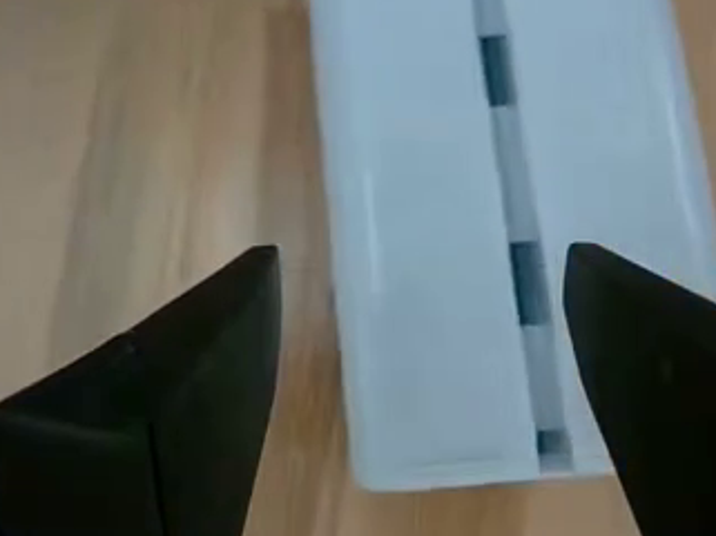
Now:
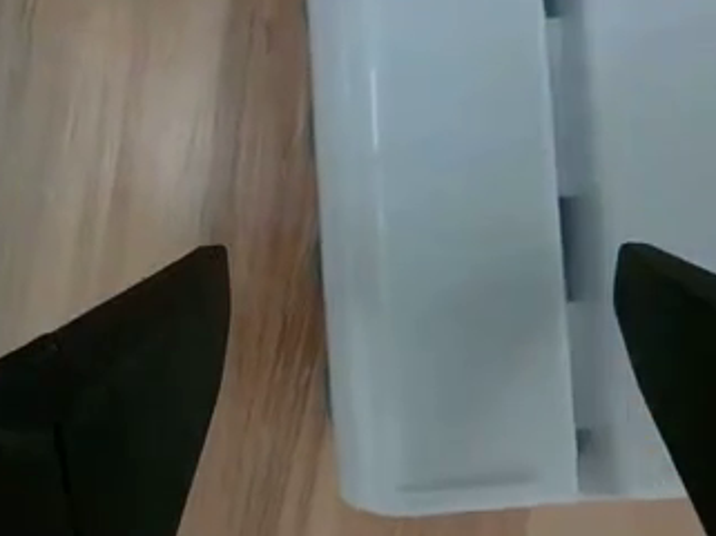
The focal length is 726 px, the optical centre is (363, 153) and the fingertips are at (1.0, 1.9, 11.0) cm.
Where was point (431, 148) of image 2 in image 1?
[409, 205]
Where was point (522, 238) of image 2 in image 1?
[483, 274]
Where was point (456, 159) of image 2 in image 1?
[428, 213]
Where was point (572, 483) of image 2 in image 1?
[535, 467]
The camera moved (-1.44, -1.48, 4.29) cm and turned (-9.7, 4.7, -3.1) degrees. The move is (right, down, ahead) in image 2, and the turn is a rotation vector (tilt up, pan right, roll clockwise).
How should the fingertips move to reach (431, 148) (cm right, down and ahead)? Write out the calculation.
In image 1: (409, 205)
Lens distortion: small
Without the rotation = (409, 205) rotated by (9.7, -4.7, 3.1) degrees = (350, 83)
Parallax in x = 350 - 431 = -81 px
Pixels from centre = 350 - 363 = -13 px
Depth = (focal length × move right - pixels from centre × move ahead) / parallax = (726 × (-1.44) - (-13) × 4.29) / (-81) = (-1045.44 - (-55.77)) / (-81) = -989.67 / (-81) = 12.2 cm
Right of the camera = (x - centre x) × depth / focal length = (431 - 363) × 12.2 / 726 = 1.1 cm
Down from the camera = (y - centre y) × depth / focal length = (148 - 153) × 12.2 / 726 = -0.1 cm
Offset = (right, down, depth) - fingertips = (1.1, -0.1, 12.2) - (1.0, 1.9, 11.0) = (0.1, -2.0, 1.2) cm
Between the fingers? no
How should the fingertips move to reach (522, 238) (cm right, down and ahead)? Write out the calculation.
In image 1: (483, 274)
Lens distortion: small
Without the rotation = (483, 274) rotated by (9.7, -4.7, 3.1) degrees = (418, 154)
Parallax in x = 418 - 522 = -104 px
Pixels from centre = 418 - 363 = 55 px
Depth = (focal length × move right - pixels from centre × move ahead) / parallax = (726 × (-1.44) - 55 × 4.29) / (-104) = (-1045.44 - 235.95) / (-104) = -1281.39 / (-104) = 12.3 cm
Right of the camera = (x - centre x) × depth / focal length = (522 - 363) × 12.3 / 726 = 2.7 cm
Down from the camera = (y - centre y) × depth / focal length = (238 - 153) × 12.3 / 726 = 1.4 cm
Offset = (right, down, depth) - fingertips = (2.7, 1.4, 12.3) - (1.0, 1.9, 11.0) = (1.7, -0.5, 1.3) cm
Between the fingers? no
